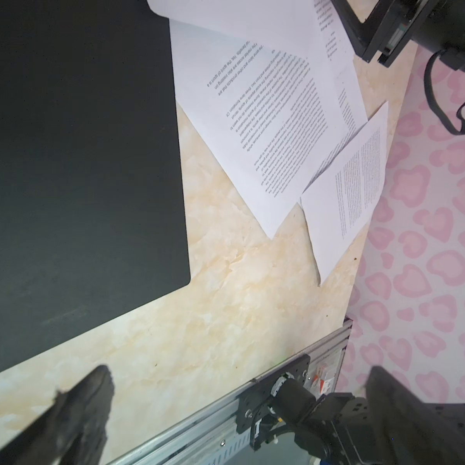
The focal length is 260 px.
[request] how far do my fingers have to go to hit the sheet at 260,104, each way
Report lengths in centimeters.
[reply] Right: 3.1 centimetres, up: 7.7 centimetres, forward: 25.5 centimetres.
